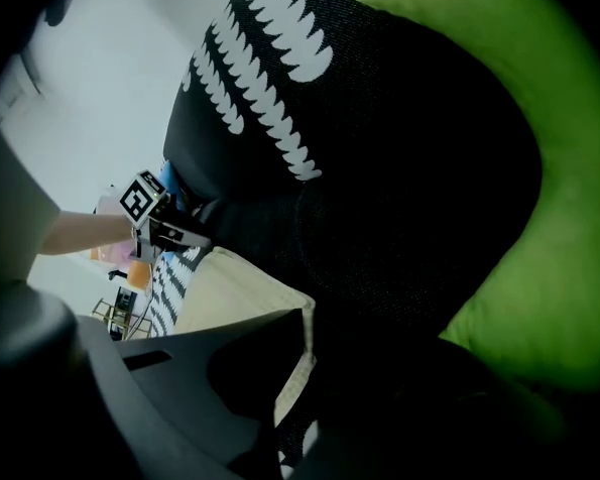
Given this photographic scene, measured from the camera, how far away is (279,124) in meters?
0.15

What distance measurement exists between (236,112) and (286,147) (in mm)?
85

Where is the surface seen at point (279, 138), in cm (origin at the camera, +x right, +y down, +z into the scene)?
(-2.6, -12.2, 16.3)

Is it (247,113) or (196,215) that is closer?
(247,113)

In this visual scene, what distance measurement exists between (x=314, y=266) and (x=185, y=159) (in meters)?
0.45

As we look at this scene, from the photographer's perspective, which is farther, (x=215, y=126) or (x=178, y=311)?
(x=178, y=311)

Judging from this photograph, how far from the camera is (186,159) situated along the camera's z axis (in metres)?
0.33

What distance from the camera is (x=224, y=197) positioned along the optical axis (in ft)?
1.21

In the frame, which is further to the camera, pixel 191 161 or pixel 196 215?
pixel 196 215

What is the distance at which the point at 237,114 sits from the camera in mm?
157

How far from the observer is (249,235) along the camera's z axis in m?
0.24

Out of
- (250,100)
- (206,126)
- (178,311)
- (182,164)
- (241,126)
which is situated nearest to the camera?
(250,100)

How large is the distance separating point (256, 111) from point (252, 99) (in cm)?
1.5

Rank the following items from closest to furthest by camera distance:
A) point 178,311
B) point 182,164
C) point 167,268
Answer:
point 178,311 < point 182,164 < point 167,268

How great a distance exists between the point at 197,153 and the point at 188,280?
11.53 inches

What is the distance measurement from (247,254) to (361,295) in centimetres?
17.3

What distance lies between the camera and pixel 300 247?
0.16m

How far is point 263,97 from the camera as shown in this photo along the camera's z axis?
124 millimetres

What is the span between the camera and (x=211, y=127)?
0.650 ft

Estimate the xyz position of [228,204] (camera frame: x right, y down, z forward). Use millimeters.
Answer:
(-178, -87, 355)

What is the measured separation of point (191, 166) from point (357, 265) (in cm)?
46.6

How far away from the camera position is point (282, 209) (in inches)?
8.61

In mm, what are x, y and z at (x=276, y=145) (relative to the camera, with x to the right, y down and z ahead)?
(-31, -120, 174)
